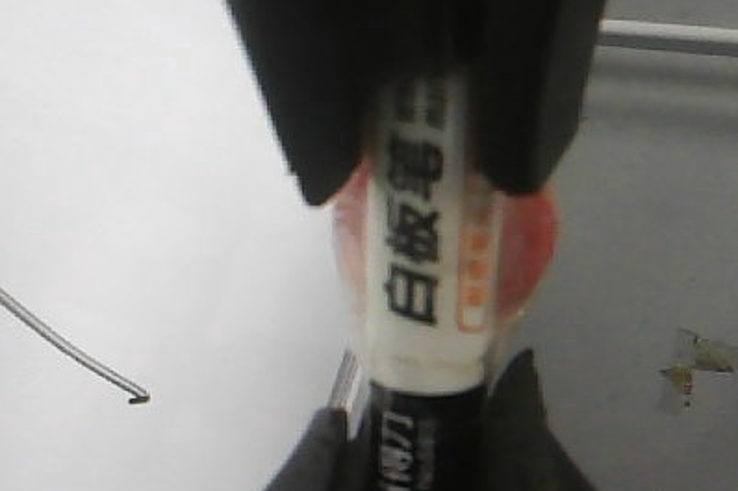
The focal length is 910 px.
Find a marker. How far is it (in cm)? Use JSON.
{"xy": [434, 212], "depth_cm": 9.2}
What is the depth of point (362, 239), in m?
0.101
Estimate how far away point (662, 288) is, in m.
1.072
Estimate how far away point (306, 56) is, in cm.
8.3
